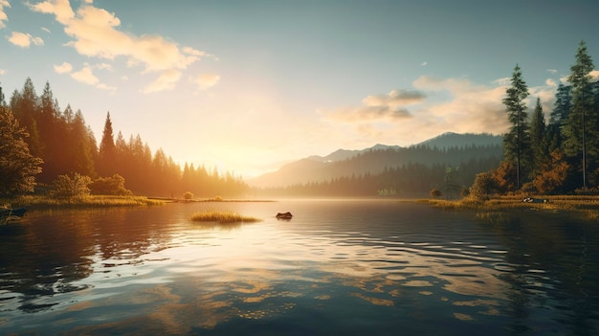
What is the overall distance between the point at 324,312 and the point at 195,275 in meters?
7.42

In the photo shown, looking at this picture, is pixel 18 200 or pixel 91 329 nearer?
pixel 91 329

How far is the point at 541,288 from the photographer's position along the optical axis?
42.6 ft

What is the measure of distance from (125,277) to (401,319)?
11.4 meters

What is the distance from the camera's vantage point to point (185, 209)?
251ft

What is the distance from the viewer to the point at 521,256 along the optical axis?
2006 centimetres

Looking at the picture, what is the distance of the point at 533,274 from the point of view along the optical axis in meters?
15.4

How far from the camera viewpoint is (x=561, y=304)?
36.0 ft

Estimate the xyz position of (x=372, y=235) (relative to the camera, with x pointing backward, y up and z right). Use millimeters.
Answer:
(-31438, -5788, 6325)

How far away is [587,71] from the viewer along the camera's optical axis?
75.8m

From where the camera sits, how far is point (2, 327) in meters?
9.08

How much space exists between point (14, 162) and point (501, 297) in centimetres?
5931

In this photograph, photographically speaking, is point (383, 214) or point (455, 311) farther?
point (383, 214)

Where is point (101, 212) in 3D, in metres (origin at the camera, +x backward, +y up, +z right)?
(-60.84, -7.52, -33.04)

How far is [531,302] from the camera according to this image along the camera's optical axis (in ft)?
36.7

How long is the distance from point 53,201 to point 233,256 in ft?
224

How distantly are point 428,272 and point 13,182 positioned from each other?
55769 mm

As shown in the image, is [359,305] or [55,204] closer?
[359,305]

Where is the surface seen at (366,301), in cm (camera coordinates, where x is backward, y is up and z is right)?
(-1160, -424, 215)

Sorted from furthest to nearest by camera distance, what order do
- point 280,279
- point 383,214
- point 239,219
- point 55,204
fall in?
point 55,204 → point 383,214 → point 239,219 → point 280,279

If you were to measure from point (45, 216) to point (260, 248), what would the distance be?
40.7 metres

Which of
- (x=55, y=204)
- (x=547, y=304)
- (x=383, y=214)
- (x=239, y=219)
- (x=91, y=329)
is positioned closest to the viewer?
(x=91, y=329)

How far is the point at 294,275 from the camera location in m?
15.6
